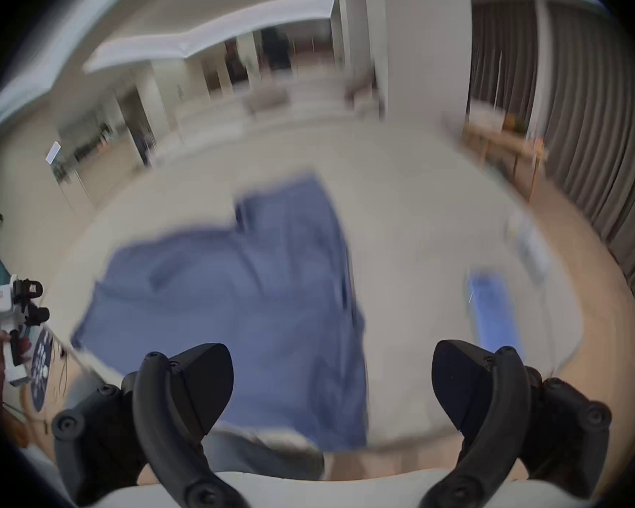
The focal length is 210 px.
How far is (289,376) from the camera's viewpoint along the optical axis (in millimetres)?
229

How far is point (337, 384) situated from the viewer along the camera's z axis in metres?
0.219

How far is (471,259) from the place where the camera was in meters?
0.297

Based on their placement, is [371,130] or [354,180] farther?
[371,130]

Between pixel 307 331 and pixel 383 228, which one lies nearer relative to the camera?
pixel 307 331

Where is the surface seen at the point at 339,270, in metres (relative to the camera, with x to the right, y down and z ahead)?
(0.034, 0.027, 0.326)

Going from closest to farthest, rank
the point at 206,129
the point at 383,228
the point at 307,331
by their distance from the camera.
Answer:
the point at 307,331 < the point at 383,228 < the point at 206,129

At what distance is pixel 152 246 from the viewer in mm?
435

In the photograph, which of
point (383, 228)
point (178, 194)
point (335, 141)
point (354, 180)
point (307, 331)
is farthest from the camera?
point (335, 141)

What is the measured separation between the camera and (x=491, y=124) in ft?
3.192

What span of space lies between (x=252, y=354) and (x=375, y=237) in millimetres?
279

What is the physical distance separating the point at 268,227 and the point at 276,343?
0.241 m

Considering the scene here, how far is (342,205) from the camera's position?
43.9 centimetres

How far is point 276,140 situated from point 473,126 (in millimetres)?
1482

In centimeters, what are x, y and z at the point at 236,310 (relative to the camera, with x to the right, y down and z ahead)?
(-12.9, 8.9, 30.5)

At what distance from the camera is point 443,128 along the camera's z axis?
4.852 feet

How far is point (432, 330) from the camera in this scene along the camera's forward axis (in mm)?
236

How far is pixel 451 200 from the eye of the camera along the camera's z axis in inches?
16.19

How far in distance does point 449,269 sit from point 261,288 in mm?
311

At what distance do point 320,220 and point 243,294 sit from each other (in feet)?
0.673

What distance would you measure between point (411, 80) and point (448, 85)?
0.372 metres

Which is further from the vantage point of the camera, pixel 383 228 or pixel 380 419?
pixel 383 228

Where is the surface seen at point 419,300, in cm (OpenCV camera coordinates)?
(14.7, 6.7, 27.0)
